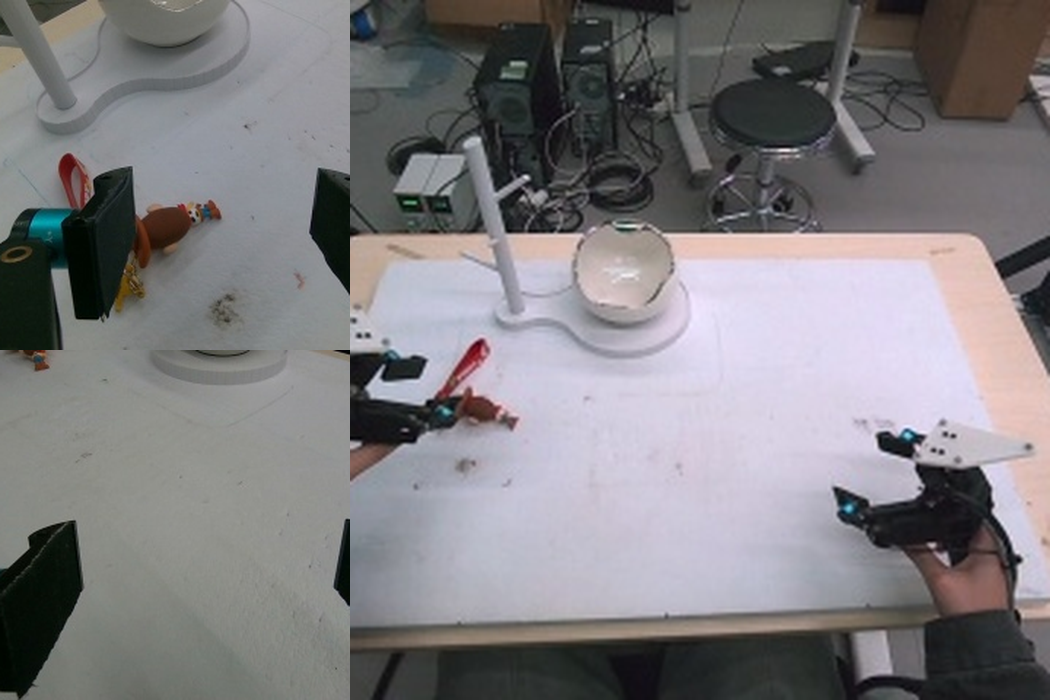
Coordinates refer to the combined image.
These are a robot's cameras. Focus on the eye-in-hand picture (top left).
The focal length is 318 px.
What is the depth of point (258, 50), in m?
0.339
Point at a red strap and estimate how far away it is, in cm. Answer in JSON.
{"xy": [73, 175], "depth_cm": 26.5}
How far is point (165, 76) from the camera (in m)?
0.306
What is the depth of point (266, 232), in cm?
23.3
